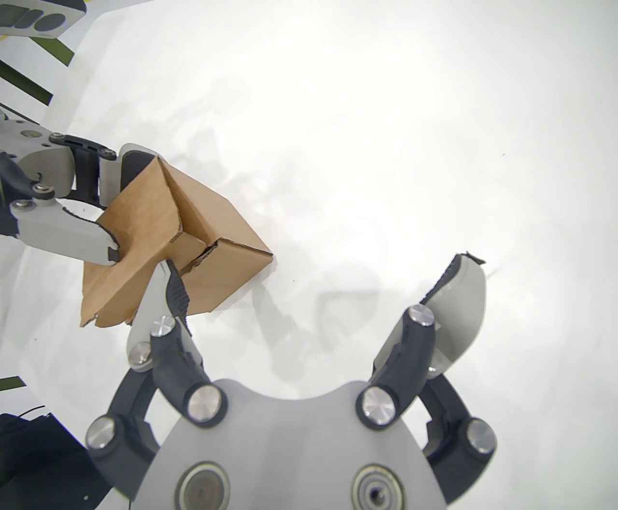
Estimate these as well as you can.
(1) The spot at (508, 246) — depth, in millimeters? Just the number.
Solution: 153
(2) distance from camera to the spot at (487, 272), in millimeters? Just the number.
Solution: 155
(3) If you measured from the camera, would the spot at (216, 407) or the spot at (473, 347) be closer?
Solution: spot at (216, 407)
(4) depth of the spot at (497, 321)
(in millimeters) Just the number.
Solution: 149
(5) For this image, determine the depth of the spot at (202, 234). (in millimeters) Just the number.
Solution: 132
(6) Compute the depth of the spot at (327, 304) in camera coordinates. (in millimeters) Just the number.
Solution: 184
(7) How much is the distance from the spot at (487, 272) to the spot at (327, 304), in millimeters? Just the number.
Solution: 120
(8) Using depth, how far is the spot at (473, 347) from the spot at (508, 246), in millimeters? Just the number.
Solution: 76
